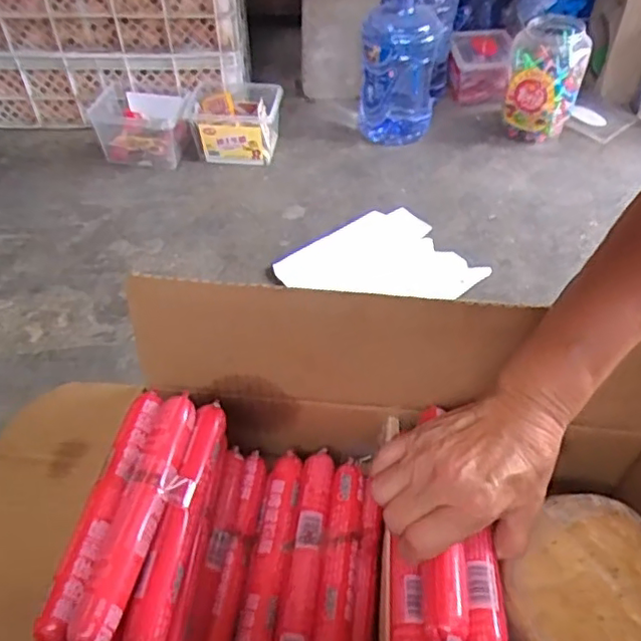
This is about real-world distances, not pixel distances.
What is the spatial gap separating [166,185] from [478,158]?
2.190 ft

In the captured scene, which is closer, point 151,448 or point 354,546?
point 151,448

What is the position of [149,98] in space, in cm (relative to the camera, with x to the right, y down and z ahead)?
(-35.4, -45.8, 128.9)

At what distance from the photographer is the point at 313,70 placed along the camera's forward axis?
1447 mm

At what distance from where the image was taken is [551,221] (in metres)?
1.210

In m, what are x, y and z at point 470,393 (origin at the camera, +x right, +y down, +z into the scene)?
(0.111, 0.054, 0.453)

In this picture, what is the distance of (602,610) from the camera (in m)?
0.391

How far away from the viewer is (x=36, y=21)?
1.194 metres

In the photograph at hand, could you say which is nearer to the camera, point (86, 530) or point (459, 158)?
point (86, 530)

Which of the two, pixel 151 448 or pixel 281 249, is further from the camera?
pixel 281 249

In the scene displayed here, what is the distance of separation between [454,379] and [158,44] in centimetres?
107.7

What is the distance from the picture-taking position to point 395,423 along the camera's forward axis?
0.482 metres

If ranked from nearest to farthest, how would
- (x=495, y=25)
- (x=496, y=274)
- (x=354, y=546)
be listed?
(x=354, y=546), (x=496, y=274), (x=495, y=25)

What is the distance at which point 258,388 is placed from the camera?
0.490m

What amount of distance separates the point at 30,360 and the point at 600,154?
47.53 inches

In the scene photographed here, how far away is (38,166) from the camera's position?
4.048 ft

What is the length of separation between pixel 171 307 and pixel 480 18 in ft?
4.517

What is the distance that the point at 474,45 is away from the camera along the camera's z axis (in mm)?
1438

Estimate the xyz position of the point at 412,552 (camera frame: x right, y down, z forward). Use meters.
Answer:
(0.053, 0.134, 0.354)

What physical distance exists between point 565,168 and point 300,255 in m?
0.640

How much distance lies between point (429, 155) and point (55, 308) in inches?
32.93

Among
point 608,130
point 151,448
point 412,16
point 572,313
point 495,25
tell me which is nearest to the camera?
point 572,313

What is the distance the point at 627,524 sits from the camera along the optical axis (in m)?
0.421
